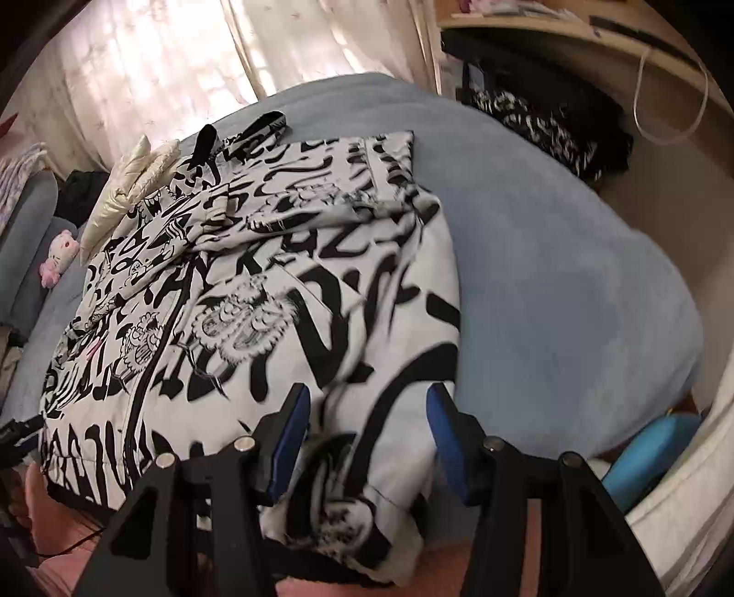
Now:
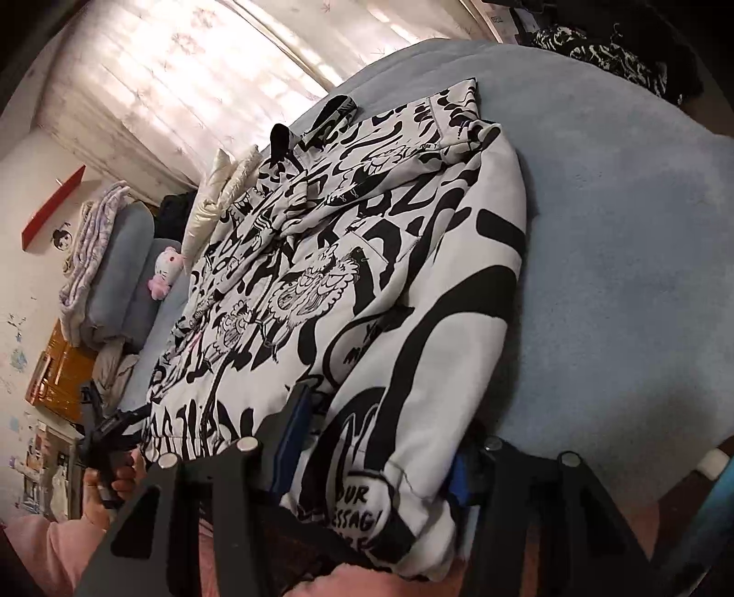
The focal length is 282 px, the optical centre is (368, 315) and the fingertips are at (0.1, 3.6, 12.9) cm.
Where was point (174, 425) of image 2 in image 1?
[83, 446]
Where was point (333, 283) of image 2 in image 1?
[270, 321]
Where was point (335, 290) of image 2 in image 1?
[275, 329]
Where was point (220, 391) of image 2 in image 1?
[153, 419]
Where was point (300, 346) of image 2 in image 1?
[252, 385]
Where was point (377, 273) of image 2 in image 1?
[323, 322]
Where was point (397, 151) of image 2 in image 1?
[326, 189]
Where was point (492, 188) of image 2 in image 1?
[437, 271]
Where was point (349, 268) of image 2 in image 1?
[286, 308]
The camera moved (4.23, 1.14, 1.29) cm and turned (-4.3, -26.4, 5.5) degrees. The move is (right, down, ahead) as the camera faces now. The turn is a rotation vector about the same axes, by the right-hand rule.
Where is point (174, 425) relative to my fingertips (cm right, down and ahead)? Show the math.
In image 1: (83, 446)
Lens distortion: too large to triangulate
Depth: about 22.6 cm
Right of the camera: about -20.4 cm
Down from the camera: about 11.4 cm
Offset = (right, down, depth) - fingertips = (-20.4, 11.4, 22.6) - (0.1, 3.6, 12.9) = (-20.5, 7.8, 9.7) cm
Between the fingers? no
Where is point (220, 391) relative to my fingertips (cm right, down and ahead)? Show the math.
In image 1: (153, 419)
Lens distortion: too large to triangulate
Depth: about 18.0 cm
Right of the camera: about -10.8 cm
Down from the camera: about 5.5 cm
Offset = (right, down, depth) - fingertips = (-10.8, 5.5, 18.0) - (0.1, 3.6, 12.9) = (-10.9, 1.9, 5.1) cm
Between the fingers? no
